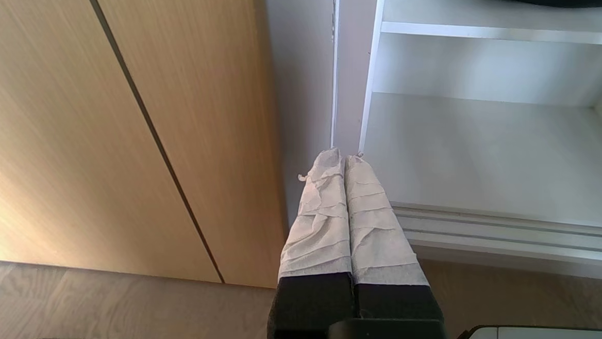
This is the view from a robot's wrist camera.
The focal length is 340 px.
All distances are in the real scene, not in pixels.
How far from the point at <133, 83> is the point at <524, 230>?

About 84.1 cm, straight-line.

I want to know how far the point at <254, 316> is from the camera.

It's about 72.7 cm away.

What's the camera's distance to the point at <52, 213>?

That's 62.2 cm.

From the viewpoint of this shot, is the point at <133, 83> under 20 cm away? Write 1 for yes and 0 for no.

0

What's the difference between how far the point at <445, 202> is and how far the point at <86, 85> is from the camera?

The gap is 45.9 cm.

Report the depth value at the point at <524, 230>.

Close to 76.6 cm.

Measure the point at <445, 202> to the point at <254, 316>, straight line.

Around 54.3 cm, point to point.

